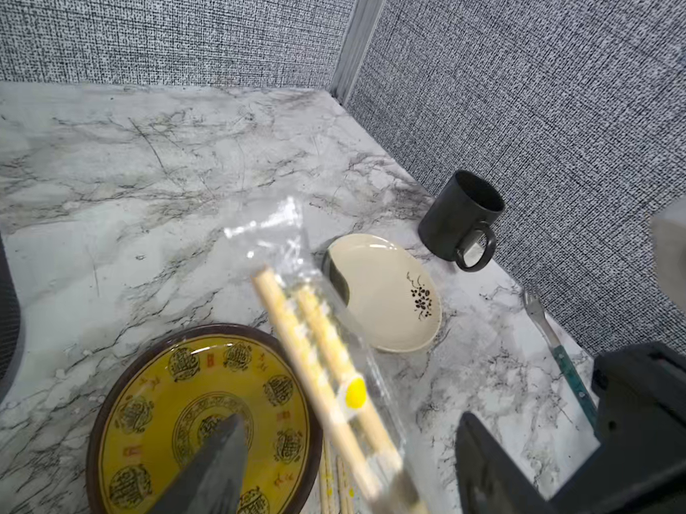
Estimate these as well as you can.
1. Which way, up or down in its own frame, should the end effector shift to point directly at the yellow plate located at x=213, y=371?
Go down.
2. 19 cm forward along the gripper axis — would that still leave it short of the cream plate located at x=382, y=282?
yes
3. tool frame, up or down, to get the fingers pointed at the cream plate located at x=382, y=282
You'd move down.
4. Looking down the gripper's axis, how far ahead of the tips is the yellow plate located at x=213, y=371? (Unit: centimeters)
The yellow plate located at x=213, y=371: 12.9 cm.
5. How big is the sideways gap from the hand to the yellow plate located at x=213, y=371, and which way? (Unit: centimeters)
10.2 cm to the left.
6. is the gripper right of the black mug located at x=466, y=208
no
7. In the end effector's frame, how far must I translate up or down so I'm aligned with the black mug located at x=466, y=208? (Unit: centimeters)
Move 7.6 cm down.
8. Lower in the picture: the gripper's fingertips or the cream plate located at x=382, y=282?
The gripper's fingertips are lower in the picture.
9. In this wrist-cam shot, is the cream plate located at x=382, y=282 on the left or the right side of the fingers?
For the cream plate located at x=382, y=282, it's right.
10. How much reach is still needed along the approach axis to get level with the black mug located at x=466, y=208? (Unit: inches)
It's 13.1 in.
